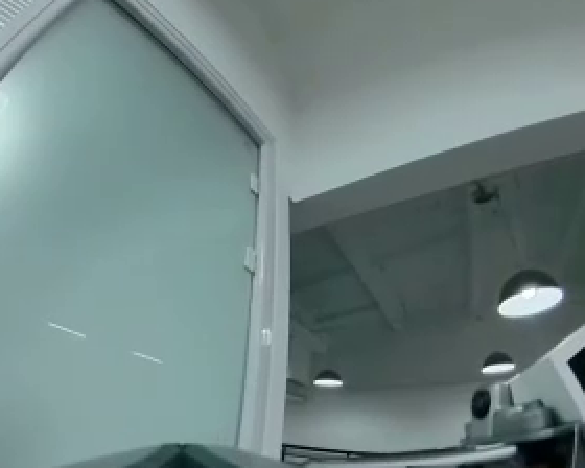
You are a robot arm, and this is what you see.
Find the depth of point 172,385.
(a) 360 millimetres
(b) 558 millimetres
(b)
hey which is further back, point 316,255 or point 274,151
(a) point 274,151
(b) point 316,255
(b)
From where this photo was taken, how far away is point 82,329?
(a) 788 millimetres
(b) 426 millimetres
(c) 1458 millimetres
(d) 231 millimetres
(b)
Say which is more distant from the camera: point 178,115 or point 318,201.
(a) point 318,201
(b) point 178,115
(a)
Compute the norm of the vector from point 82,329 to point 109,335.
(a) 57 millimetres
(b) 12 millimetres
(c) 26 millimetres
(a)
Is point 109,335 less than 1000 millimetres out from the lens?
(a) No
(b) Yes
(b)
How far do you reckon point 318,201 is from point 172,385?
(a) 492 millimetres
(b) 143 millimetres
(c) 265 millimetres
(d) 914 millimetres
(d)
